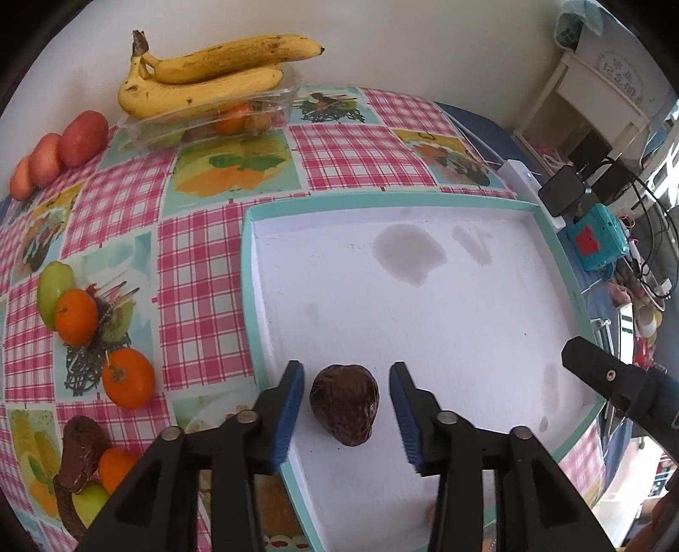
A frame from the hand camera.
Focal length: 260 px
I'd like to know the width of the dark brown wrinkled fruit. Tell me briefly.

Something like 34 mm.

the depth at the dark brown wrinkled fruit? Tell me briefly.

It's 112 mm away.

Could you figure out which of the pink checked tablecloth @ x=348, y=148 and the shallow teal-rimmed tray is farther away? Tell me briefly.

Looks like the pink checked tablecloth.

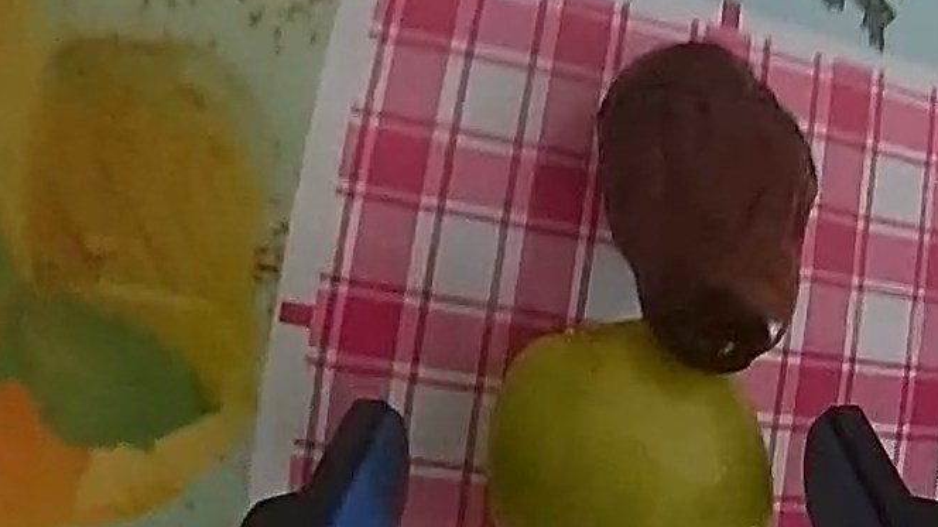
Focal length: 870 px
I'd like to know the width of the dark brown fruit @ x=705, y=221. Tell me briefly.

Something like 30 mm.

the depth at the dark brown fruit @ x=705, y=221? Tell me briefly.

It's 105 mm away.

